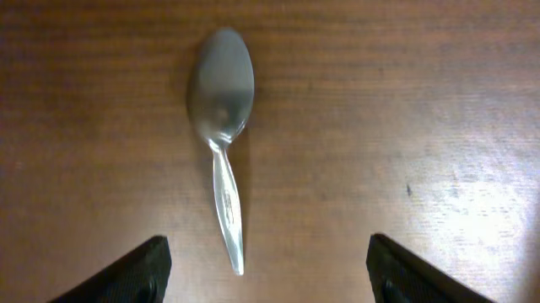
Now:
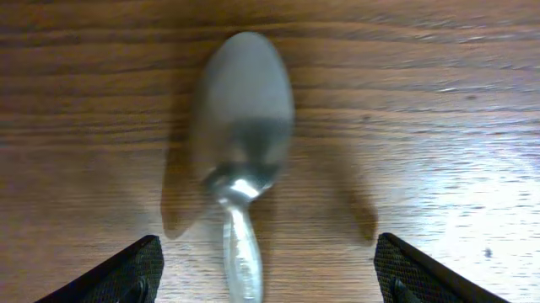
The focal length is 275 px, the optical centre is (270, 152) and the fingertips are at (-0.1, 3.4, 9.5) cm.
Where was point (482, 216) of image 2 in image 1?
[401, 163]
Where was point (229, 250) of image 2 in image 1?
[216, 182]
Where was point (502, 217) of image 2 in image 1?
[416, 164]
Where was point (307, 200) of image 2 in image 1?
[272, 149]
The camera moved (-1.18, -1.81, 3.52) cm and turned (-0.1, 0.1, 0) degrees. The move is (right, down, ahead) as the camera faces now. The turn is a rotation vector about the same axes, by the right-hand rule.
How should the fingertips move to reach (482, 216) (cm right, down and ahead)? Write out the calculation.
Same point in image 1: (401, 163)
Lens distortion: small
Without the rotation = (401, 163) rotated by (0.1, -0.1, 0) degrees = (400, 163)
Parallax in x = 400 − 482 = -82 px
Pixels from centre = 400 − 270 = 130 px
Depth = (focal length × move right − pixels from centre × move ahead) / parallax = (275 × (-1.18) − 130 × 3.52) / (-82) = (-324.5 − 457.6) / (-82) = -782.1 / (-82) = 9.5 cm
Right of the camera = (x − centre x) × depth / focal length = (482 − 270) × 9.5 / 275 = 7.3 cm
Down from the camera = (y − centre y) × depth / focal length = (216 − 152) × 9.5 / 275 = 2.2 cm
Offset = (right, down, depth) − fingertips = (7.3, 2.2, 9.5) − (-0.1, 3.4, 9.5) = (7.4, -1.2, 0.0) cm
Would closing now pinch that exact spot? no
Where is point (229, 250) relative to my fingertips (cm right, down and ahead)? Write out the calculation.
Same point in image 1: (216, 182)
Lens distortion: small
Without the rotation = (216, 182) rotated by (0.1, -0.1, 0) degrees = (216, 182)
Parallax in y = 182 − 250 = -68 px
Pixels from centre = 182 − 152 = 30 px
Depth = (focal length × move down − pixels from centre × move ahead) / parallax = (275 × (-1.81) − 30 × 3.52) / (-68) = (-497.75 − 105.6) / (-68) = -603.35 / (-68) = 8.9 cm
Right of the camera = (x − centre x) × depth / focal length = (229 − 270) × 8.9 / 275 = -1.3 cm
Down from the camera = (y − centre y) × depth / focal length = (250 − 152) × 8.9 / 275 = 3.2 cm
Offset = (right, down, depth) − fingertips = (-1.3, 3.2, 8.9) − (-0.1, 3.4, 9.5) = (-1.2, -0.2, -0.6) cm
Would closing now pinch that exact spot? yes
